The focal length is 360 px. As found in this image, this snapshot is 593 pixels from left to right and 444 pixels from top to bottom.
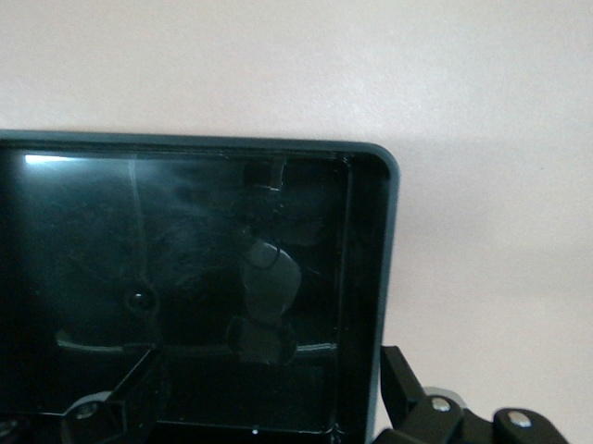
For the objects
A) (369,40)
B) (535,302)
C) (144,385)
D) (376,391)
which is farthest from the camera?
(535,302)

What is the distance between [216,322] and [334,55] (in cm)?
20.2

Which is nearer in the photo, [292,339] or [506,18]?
[506,18]

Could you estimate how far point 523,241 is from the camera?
9.54 inches

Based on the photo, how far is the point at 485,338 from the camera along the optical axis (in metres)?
0.259

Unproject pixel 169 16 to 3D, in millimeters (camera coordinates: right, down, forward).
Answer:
(-81, -130, 222)

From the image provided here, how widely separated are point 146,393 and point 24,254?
0.663 ft

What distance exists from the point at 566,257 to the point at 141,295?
0.302 meters

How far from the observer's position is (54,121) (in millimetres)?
240

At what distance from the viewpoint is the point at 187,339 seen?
0.272 metres

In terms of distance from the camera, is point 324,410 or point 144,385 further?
point 324,410

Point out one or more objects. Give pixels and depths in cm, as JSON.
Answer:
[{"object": "black box", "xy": [366, 277], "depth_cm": 20.4}]

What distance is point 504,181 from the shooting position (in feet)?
0.768

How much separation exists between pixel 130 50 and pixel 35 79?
6.8cm

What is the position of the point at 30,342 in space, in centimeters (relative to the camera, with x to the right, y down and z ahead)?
(-20.8, 9.2, 27.4)

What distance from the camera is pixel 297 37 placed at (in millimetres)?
221

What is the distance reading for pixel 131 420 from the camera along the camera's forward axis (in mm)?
115

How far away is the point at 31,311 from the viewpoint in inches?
10.61
